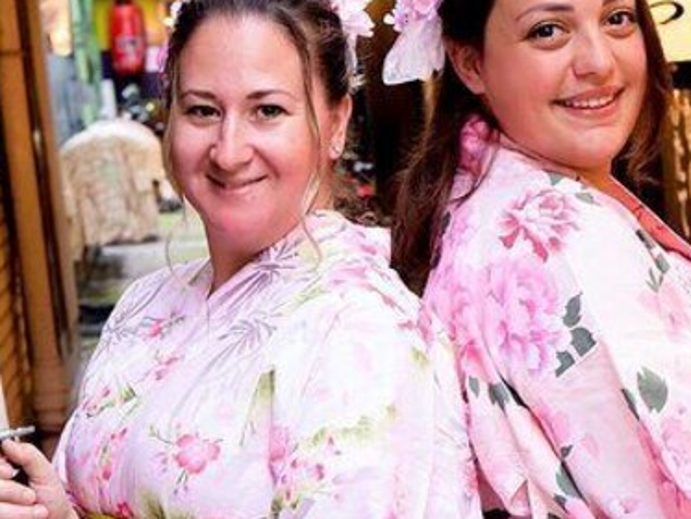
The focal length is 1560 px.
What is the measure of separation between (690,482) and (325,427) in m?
0.71

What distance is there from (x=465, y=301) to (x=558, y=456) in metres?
0.40

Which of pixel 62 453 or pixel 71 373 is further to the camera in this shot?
pixel 71 373

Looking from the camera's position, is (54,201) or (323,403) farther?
(54,201)

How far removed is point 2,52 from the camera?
13529 millimetres

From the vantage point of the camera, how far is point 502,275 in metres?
3.27

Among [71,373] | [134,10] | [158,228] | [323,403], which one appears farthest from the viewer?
[134,10]

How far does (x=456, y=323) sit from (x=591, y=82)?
61 cm

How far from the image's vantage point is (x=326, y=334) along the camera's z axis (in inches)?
121

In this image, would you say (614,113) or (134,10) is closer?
(614,113)

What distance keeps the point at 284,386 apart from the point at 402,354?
242 millimetres

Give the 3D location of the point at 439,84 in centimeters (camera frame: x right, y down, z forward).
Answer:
(23, -42, 375)

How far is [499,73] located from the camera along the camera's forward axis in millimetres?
3492

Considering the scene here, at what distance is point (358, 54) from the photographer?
349 cm

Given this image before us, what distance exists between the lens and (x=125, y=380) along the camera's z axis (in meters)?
3.40

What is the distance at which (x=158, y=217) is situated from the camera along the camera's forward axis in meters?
31.1

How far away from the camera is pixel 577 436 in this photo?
3.15m

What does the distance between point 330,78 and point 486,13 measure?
41 centimetres

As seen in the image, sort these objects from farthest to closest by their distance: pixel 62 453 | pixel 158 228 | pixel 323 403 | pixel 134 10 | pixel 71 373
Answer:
pixel 134 10 → pixel 158 228 → pixel 71 373 → pixel 62 453 → pixel 323 403

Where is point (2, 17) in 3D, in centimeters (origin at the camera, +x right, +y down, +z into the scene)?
(-293, -207, 1344)

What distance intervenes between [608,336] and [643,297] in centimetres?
15

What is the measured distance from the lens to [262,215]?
323 centimetres

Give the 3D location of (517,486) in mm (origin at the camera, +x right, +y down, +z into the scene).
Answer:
(359, 473, 3230)
